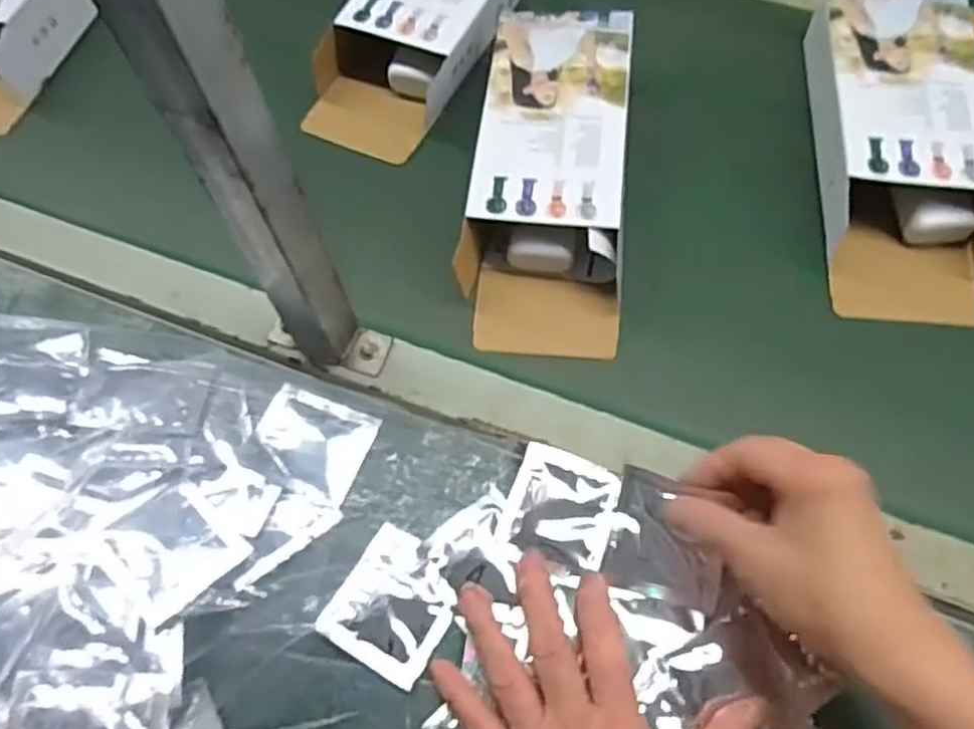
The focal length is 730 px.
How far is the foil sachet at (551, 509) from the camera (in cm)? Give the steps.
Endpoints: (596, 464), (556, 575)
Actual span ~ 6.9 cm
Apparent span = sqrt((596 - 556)**2 + (575 - 464)**2) = 118 px
Distance = focal length * actual span / apparent span = 730 * 6.9 / 118 = 42.7 cm
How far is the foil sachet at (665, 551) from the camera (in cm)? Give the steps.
Endpoints: (605, 550), (732, 590)
Actual span ~ 7.3 cm
Apparent span = sqrt((732 - 605)**2 + (590 - 550)**2) = 133 px
Distance = focal length * actual span / apparent span = 730 * 7.3 / 133 = 40.1 cm
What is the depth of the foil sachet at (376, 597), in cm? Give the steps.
Endpoints: (420, 540), (343, 651)
Actual span ~ 7.7 cm
Apparent span = sqrt((420 - 343)**2 + (651 - 540)**2) = 135 px
Distance = focal length * actual span / apparent span = 730 * 7.7 / 135 = 41.6 cm
